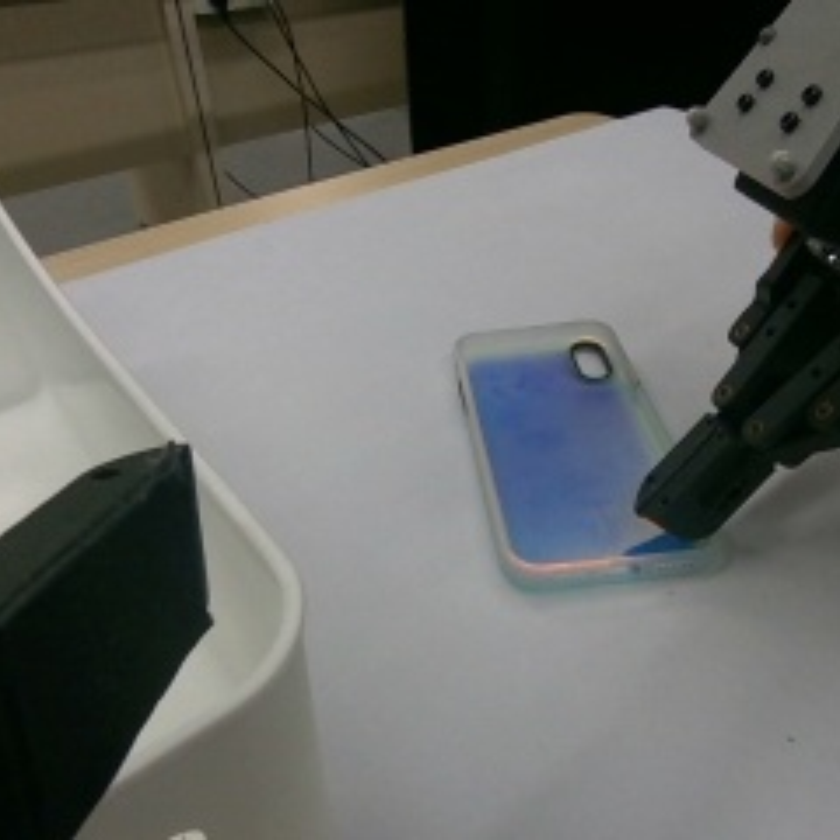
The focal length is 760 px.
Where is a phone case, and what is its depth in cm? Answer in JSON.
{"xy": [568, 428], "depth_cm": 32.5}
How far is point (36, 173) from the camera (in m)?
1.448
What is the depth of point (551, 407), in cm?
33.8
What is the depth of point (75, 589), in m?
0.066
